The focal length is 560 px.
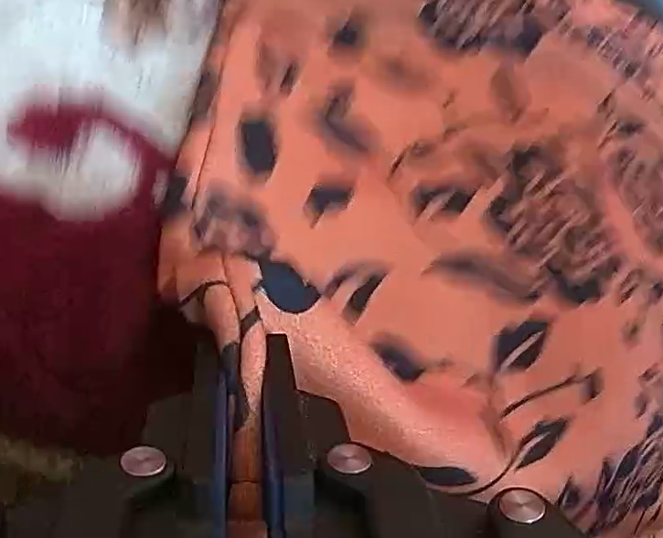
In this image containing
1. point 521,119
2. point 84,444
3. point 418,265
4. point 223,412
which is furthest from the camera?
point 521,119

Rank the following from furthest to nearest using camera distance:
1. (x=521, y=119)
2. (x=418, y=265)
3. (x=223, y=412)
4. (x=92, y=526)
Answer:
(x=521, y=119)
(x=418, y=265)
(x=223, y=412)
(x=92, y=526)

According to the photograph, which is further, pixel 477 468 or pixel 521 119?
pixel 521 119

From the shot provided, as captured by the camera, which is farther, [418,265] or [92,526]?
[418,265]

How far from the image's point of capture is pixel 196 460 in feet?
0.260

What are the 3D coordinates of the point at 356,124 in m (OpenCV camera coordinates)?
(0.009, -0.050, 0.192)

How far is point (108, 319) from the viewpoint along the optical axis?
132mm

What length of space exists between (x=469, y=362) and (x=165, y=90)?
130 mm

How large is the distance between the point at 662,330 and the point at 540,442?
10.0 cm

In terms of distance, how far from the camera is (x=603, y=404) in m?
0.191

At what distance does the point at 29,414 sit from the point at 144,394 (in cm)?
3.0

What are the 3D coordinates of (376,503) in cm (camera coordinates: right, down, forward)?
(0.7, 3.3, 7.4)

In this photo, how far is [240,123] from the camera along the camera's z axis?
0.552ft

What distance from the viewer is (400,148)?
19.8 cm

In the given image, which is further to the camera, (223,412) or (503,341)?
(503,341)

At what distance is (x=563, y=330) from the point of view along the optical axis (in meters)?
0.193

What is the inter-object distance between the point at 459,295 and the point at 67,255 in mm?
119

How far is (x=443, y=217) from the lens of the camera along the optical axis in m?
0.191

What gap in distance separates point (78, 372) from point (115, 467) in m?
0.060

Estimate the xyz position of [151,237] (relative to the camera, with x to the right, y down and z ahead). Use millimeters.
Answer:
(-48, -8, 145)

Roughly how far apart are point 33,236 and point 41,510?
79 millimetres

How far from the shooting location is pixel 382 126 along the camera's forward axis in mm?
198

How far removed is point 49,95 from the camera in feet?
0.456
